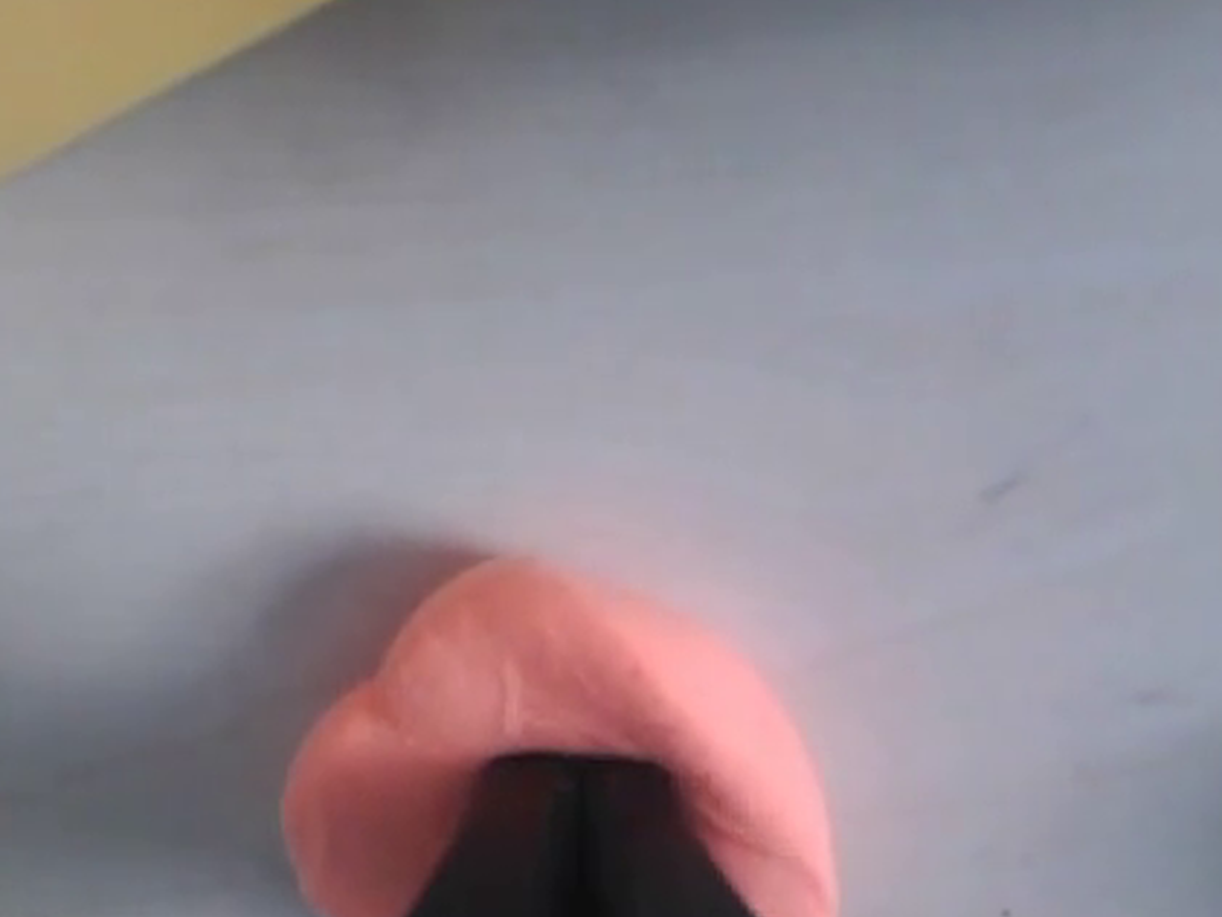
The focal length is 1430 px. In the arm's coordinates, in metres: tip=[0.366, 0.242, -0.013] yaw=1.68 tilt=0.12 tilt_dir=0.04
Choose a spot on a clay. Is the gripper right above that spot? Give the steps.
Clay: pixel (428, 764)
Spot straight below the gripper: (580, 756)
Offset right in the image ≈ -0.013 m
Offset up in the image ≈ 0.008 m
Image right, in the arm's axes = (cos(yaw), sin(yaw)) = (cos(1.68), sin(1.68)) = (-0.109, 0.994)
Image up, in the arm's axes = (-sin(yaw), cos(yaw)) = (-0.994, -0.109)
Move = offset right × image right + offset up × image up = -0.013 × (-0.109, 0.994) + 0.008 × (-0.994, -0.109) = (-0.007, -0.014) m
Goal = tip + move = (0.366, 0.242) + (-0.007, -0.014) = (0.359, 0.228) m
Length of the move = √((-0.007)² + (-0.014)²) = 0.016 m
Lined up (within 0.02 m)? 0.016 < 0.02, so yes
